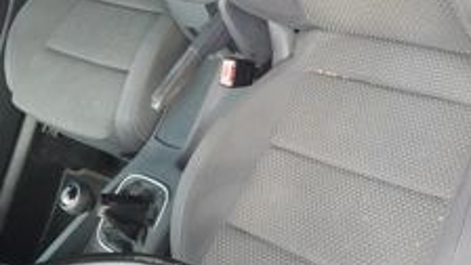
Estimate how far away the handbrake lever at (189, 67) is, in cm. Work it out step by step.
Edges: (224, 23), (153, 109)
Real size ≈ 20.0 cm
Size in pixels = √((224 − 153)² + (109 − 23)²) = 112 px
Focal length ≈ 630 px
Distance from the camera = focal length × real size / size in pixels = 630 × 20.0 / 112 = 112.5 cm
